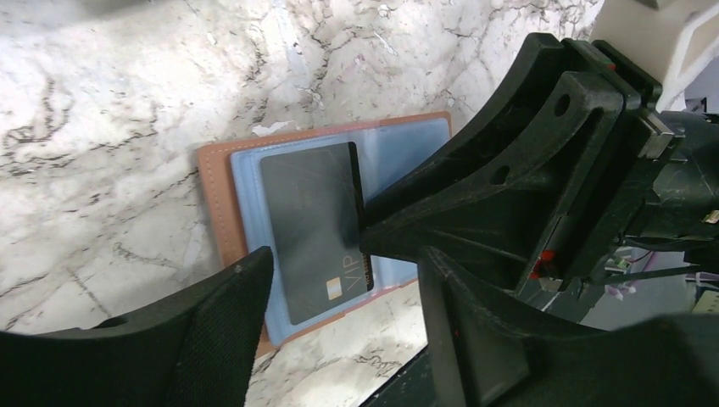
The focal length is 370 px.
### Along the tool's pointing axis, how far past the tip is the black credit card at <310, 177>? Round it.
Along where the gripper points, the separation between its tips and the black credit card at <310, 177> is 5cm.

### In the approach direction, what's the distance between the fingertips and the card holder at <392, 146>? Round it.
The card holder at <392, 146> lies ahead of the gripper tips, along the gripper axis, by 8cm.

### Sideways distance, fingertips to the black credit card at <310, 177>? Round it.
Seen from the wrist camera, the black credit card at <310, 177> is offset from the fingertips by 2cm left.

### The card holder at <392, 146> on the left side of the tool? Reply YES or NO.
NO

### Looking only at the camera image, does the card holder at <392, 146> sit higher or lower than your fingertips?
The card holder at <392, 146> is higher in the camera image.

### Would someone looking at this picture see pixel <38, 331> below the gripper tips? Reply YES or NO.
YES.

